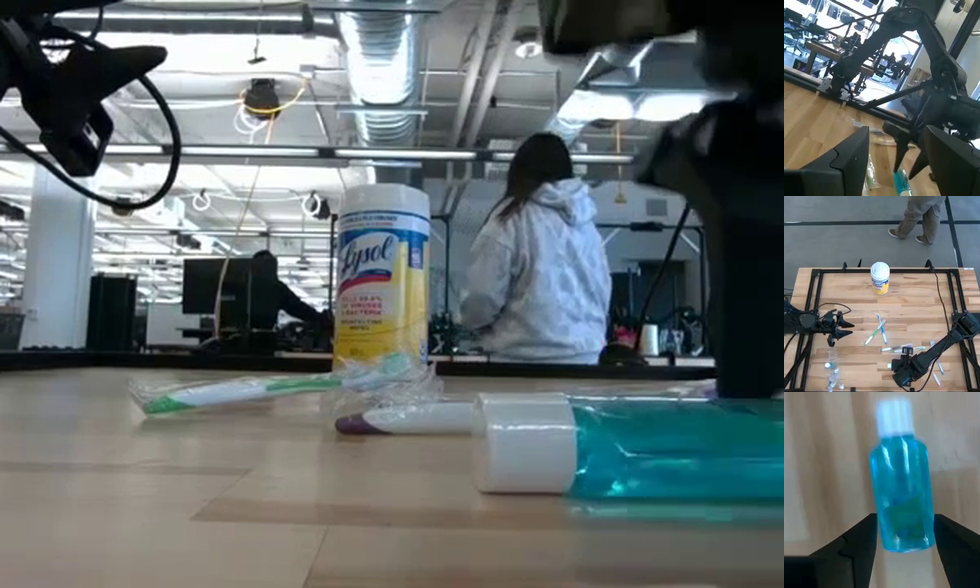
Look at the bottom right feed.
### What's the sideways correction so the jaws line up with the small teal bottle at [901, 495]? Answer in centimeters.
I'd say 0.3 cm to the left.

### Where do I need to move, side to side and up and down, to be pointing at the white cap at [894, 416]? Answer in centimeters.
It needs 0.7 cm to the left and 6.0 cm up.

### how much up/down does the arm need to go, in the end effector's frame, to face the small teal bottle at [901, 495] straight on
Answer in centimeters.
1.7 cm up.

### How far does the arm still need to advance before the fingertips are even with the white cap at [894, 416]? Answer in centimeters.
Close to 1.0 cm.

